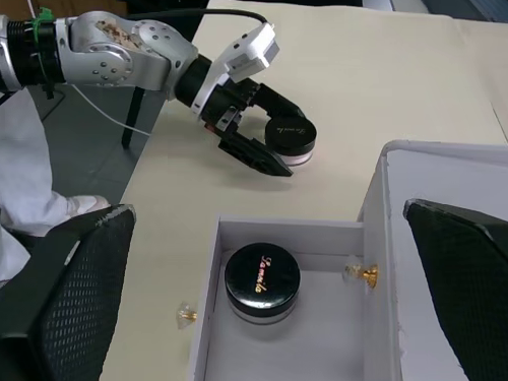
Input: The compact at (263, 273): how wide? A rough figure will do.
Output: Roughly 5 cm
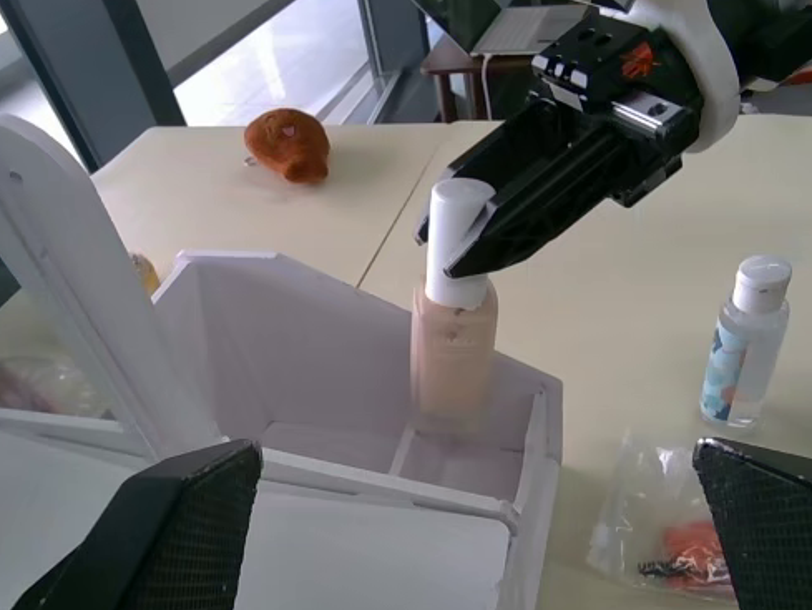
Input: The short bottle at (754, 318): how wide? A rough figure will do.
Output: Roughly 3 cm
